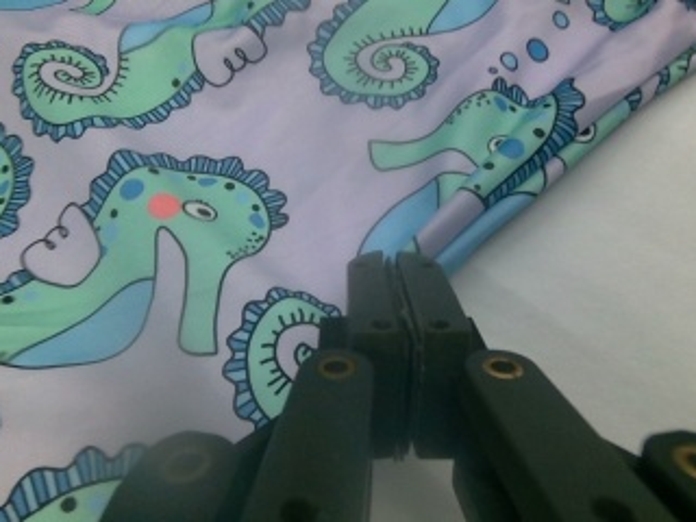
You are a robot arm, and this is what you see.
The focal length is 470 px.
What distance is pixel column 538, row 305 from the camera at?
It's 11.6 centimetres away.
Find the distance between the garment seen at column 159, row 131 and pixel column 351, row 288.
~9.6 centimetres
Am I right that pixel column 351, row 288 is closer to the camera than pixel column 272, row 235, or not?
Yes
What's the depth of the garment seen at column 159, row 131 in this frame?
That's 14.8 centimetres.
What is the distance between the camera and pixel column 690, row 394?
Somewhere near 10.7 centimetres.
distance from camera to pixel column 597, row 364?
That's 11.1 centimetres.
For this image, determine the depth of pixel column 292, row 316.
The depth is 11.9 centimetres.
